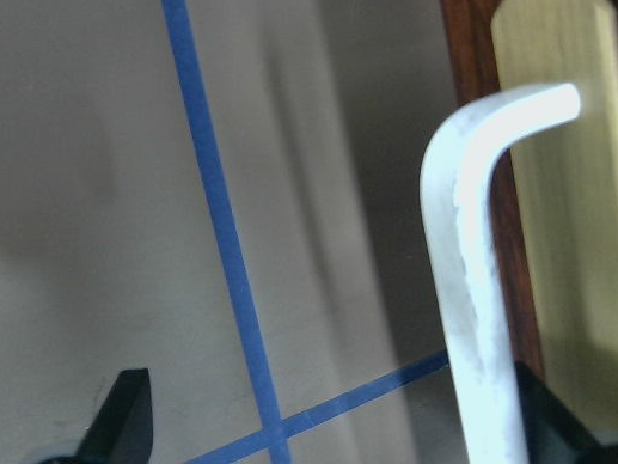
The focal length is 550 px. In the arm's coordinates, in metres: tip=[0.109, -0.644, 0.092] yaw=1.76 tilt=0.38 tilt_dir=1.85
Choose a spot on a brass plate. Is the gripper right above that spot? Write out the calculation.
Brass plate: at (587, 214)
Spot straight below the gripper: (223, 293)
Offset right in the picture ≈ 0.054 m
Offset up in the picture ≈ 0.050 m
Picture right, in the arm's axes = (cos(yaw), sin(yaw)) = (cos(1.76), sin(1.76)) = (-0.188, 0.982)
Picture up, in the arm's axes = (-sin(yaw), cos(yaw)) = (-0.982, -0.188)
Move = offset right × picture right + offset up × picture up = 0.054 × (-0.188, 0.982) + 0.050 × (-0.982, -0.188) = (-0.059, 0.044) m
Goal = tip + move = (0.109, -0.644) + (-0.059, 0.044) = (0.050, -0.600) m
Distance to move = √((-0.059)² + 0.044²) = 0.074 m
Lined up (within 0.02 m)? 0.074 ≥ 0.02, so no
